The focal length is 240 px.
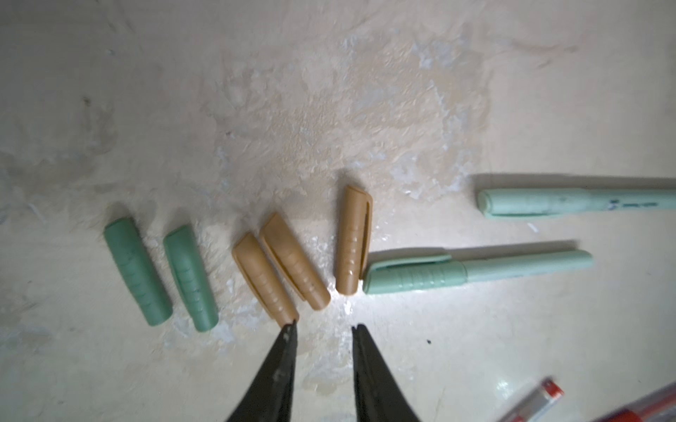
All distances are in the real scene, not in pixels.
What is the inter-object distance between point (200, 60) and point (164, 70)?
1.8 cm

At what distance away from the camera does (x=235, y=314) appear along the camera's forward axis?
0.146 m

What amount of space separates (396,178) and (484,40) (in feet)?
0.241

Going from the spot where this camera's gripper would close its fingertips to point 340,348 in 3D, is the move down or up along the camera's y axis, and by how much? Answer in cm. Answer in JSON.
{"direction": "down", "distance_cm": 3.9}

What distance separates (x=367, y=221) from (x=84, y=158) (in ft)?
0.484

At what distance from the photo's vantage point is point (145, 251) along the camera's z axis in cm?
12.9

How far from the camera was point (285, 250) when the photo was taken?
0.408 feet

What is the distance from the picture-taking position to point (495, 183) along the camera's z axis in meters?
0.134

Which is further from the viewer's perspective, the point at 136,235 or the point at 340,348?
the point at 340,348

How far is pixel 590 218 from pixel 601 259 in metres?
0.030

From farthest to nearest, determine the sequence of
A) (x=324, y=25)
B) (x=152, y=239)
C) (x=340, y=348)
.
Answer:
(x=340, y=348)
(x=152, y=239)
(x=324, y=25)

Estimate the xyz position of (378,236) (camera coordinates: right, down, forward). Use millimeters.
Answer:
(31, 18, 138)

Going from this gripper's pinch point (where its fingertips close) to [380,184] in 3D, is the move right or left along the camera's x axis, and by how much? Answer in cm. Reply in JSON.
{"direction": "right", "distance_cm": 3.1}

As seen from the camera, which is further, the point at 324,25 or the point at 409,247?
the point at 409,247

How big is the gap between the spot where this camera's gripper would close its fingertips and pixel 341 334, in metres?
0.068

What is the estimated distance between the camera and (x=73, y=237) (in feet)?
0.422

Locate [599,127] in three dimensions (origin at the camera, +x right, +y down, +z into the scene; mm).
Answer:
(150, -39, 129)

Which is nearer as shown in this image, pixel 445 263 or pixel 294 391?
pixel 445 263

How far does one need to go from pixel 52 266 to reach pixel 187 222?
3.17 inches

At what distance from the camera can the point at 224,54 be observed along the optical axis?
0.362ft

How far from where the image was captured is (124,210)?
0.126 m

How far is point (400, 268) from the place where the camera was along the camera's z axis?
136 millimetres

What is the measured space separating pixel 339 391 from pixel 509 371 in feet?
0.407

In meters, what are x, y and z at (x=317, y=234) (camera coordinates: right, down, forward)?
(-0.004, 0.016, 0.136)

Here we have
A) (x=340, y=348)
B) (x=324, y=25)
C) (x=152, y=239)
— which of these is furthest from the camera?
(x=340, y=348)

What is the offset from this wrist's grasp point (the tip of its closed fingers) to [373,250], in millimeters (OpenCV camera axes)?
(30, -25, 46)

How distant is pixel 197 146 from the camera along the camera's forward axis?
120 mm
